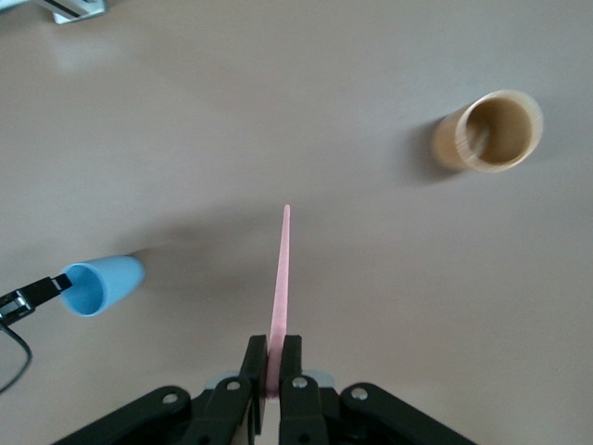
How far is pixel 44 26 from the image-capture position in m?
0.552

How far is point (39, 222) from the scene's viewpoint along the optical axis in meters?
0.613

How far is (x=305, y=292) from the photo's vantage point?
568 millimetres

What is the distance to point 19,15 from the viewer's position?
555 mm

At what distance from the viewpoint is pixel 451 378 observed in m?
0.558

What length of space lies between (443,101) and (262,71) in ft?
0.846

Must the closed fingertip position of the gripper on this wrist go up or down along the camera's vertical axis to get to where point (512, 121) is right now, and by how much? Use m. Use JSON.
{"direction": "up", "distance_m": 0.182}

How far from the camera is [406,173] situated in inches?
20.25

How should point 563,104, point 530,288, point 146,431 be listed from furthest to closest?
point 530,288 > point 563,104 > point 146,431

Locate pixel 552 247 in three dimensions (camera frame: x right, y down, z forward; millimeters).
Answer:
(359, 34, 502)

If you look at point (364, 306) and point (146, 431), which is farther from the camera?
point (364, 306)

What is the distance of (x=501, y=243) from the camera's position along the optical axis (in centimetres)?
51.2

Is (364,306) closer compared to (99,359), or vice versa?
(364,306)

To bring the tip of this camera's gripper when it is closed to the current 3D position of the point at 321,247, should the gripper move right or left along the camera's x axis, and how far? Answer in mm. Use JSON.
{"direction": "right", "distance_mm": 46}

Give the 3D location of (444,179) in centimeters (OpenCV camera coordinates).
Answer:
(20.7, -6.3, 50.8)

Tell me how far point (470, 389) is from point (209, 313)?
0.434 metres

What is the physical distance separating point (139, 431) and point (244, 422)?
0.028m

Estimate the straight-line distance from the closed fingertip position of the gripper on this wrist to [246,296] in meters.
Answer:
0.431

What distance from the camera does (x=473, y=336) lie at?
1.777 ft

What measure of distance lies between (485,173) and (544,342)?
0.881 feet

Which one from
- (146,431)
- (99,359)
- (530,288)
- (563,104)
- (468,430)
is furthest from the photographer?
(99,359)

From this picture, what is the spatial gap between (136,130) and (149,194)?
0.102 metres

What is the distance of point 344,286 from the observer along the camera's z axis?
55.7 cm

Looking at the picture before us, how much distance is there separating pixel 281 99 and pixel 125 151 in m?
0.264

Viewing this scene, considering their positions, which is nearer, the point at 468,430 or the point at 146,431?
the point at 146,431

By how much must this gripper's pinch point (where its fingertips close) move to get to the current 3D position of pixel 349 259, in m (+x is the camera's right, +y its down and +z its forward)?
(0.089, -0.006, 0.385)

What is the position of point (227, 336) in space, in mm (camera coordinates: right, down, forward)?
(-120, 190, 603)
